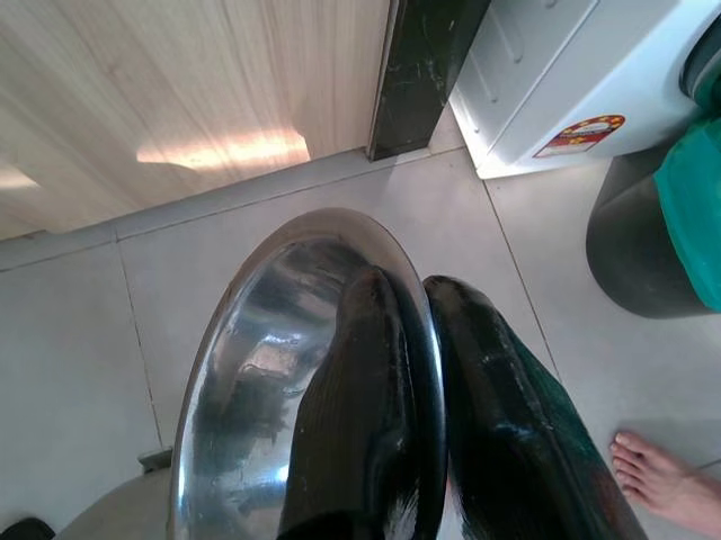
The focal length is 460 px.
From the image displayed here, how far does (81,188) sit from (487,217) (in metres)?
0.604

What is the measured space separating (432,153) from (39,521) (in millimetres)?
791

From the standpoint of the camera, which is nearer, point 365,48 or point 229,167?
point 365,48

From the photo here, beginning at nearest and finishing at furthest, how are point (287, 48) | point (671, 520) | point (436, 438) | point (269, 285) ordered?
1. point (436, 438)
2. point (269, 285)
3. point (287, 48)
4. point (671, 520)

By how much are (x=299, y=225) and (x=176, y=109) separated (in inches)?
16.20

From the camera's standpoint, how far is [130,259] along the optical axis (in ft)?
2.235

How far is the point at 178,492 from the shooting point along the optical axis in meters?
0.158

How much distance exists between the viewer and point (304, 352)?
174 millimetres

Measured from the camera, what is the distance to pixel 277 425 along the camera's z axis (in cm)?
17.2

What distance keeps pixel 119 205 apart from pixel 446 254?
50.8 centimetres

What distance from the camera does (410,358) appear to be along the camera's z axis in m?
0.075

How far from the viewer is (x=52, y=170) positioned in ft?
1.696

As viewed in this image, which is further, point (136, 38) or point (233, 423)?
point (136, 38)

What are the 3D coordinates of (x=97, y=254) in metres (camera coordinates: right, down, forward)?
(-0.396, -0.022, 0.679)

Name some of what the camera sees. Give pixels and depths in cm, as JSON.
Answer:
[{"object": "steel bowl", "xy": [259, 370], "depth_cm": 17.5}, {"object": "white appliance", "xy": [575, 79], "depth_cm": 46.6}]

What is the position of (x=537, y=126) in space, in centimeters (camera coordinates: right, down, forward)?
(22.4, -17.9, 56.0)

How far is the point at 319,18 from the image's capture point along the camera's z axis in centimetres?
42.5

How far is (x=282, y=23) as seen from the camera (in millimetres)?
416
